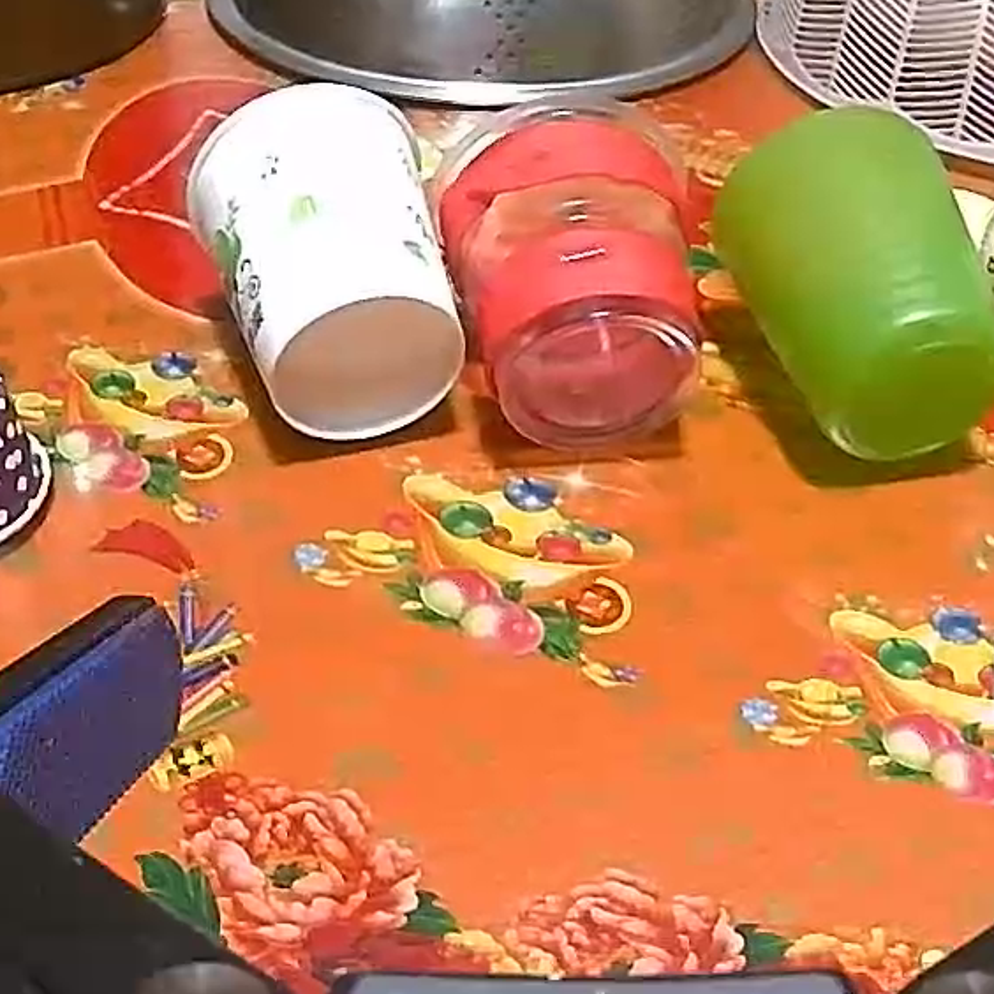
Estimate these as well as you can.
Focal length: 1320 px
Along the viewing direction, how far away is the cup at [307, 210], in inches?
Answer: 13 in.
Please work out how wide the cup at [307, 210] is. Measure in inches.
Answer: It's about 2 in across.
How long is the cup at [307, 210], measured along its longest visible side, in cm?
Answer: That's around 10 cm.
